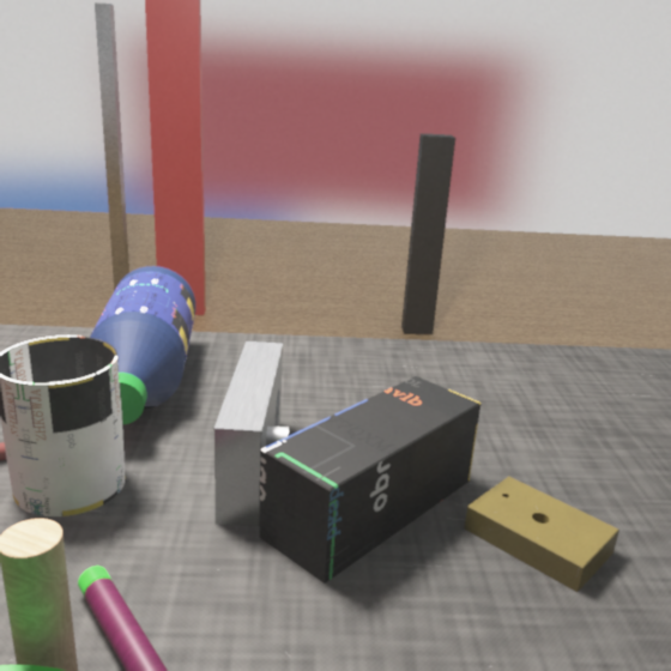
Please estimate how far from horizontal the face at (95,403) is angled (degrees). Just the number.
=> 90
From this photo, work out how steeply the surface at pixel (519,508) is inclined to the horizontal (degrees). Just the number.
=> 0
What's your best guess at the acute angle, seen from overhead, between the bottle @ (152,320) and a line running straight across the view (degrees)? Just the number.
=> 84
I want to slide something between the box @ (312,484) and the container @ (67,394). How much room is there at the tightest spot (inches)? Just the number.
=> 4
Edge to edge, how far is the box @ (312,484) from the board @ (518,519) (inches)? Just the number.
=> 1
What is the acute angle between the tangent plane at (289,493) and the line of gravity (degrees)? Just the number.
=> 0
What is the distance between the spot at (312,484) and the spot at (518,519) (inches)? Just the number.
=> 5
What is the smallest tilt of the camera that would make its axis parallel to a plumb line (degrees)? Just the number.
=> 68
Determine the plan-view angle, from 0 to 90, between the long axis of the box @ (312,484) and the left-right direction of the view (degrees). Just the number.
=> 47
